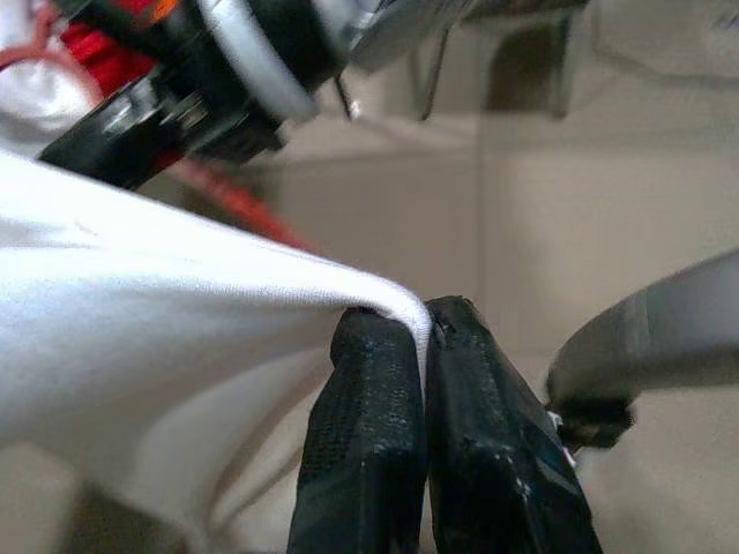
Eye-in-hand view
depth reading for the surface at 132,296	8.8 cm.
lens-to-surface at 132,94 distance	16.1 cm.
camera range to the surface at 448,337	7.6 cm.
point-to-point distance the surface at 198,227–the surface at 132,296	1.8 cm.
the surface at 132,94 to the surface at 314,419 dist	14.8 cm.
